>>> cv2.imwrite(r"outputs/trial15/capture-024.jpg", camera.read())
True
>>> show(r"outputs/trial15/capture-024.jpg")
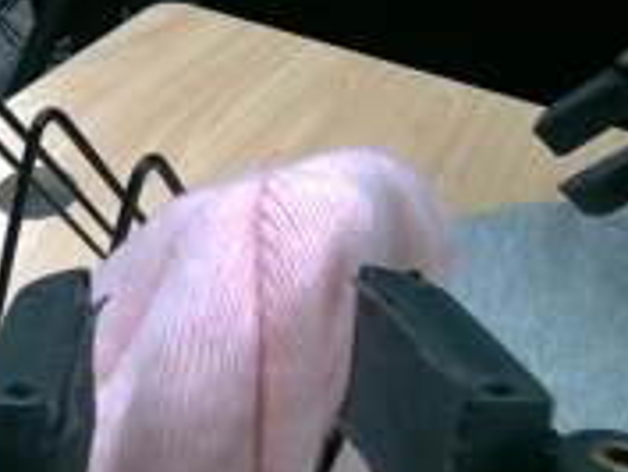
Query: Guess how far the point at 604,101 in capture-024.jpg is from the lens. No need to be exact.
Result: 38 cm
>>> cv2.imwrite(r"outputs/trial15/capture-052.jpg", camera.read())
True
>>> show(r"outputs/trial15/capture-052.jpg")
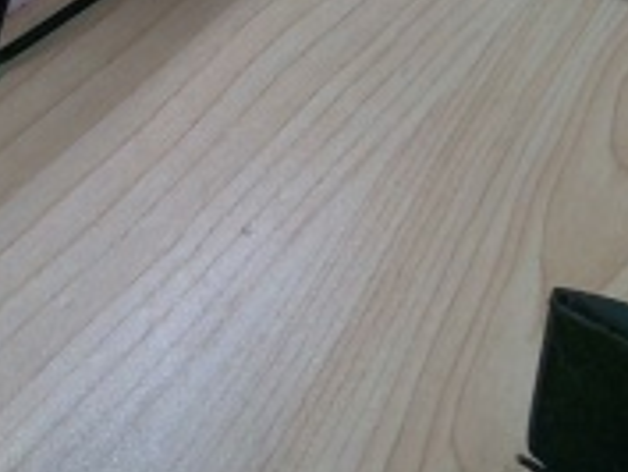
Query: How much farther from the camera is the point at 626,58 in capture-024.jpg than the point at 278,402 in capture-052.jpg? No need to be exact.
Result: 22 cm
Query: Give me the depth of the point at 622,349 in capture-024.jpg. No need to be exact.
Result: 38 cm
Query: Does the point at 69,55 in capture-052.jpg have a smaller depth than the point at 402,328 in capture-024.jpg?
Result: no
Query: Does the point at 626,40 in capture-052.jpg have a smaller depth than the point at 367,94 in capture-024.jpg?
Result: yes
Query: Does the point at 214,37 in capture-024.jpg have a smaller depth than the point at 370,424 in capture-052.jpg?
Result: no
